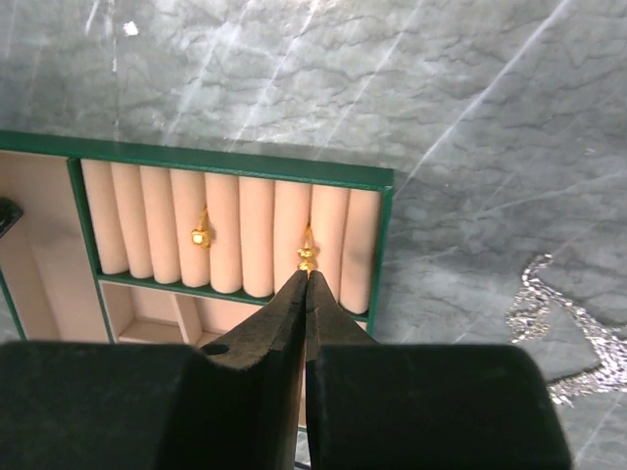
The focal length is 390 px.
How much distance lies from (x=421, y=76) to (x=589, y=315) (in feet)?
0.46

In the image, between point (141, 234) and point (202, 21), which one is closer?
point (202, 21)

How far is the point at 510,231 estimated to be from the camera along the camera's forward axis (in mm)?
175

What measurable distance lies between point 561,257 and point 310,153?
0.410 feet

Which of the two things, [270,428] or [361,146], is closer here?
[270,428]

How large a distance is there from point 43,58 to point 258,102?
10.8 centimetres

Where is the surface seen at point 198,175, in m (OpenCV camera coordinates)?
(-0.055, -0.026, 0.174)

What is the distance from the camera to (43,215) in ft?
0.71

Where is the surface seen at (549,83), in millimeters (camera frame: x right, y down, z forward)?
(88, -58, 148)

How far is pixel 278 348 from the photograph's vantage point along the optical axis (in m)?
0.08

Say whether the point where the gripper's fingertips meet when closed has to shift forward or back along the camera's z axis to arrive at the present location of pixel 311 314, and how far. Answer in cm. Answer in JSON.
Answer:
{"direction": "back", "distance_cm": 5.0}

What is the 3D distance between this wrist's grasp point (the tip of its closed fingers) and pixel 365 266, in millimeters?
39

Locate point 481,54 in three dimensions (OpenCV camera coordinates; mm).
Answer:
(62, -69, 148)

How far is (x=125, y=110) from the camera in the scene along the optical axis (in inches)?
7.31

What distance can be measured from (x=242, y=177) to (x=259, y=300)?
2.51 inches

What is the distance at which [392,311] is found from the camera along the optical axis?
205 millimetres

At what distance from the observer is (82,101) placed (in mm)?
188

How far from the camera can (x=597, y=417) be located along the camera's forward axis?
20.9 cm

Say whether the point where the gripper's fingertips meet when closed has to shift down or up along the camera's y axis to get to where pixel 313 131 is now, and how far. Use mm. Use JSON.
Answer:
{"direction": "up", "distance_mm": 64}

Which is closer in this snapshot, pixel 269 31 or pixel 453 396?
pixel 453 396

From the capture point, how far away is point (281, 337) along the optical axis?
0.08 metres

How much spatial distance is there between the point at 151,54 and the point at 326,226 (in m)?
0.11

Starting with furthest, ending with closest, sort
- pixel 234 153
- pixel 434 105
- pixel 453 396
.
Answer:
1. pixel 234 153
2. pixel 434 105
3. pixel 453 396

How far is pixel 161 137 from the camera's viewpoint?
0.19m

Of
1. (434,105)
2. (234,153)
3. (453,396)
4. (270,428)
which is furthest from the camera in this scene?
(234,153)

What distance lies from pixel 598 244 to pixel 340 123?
0.13 meters

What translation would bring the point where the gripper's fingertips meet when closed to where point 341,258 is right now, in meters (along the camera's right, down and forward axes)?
(0.015, -0.007, 0.032)
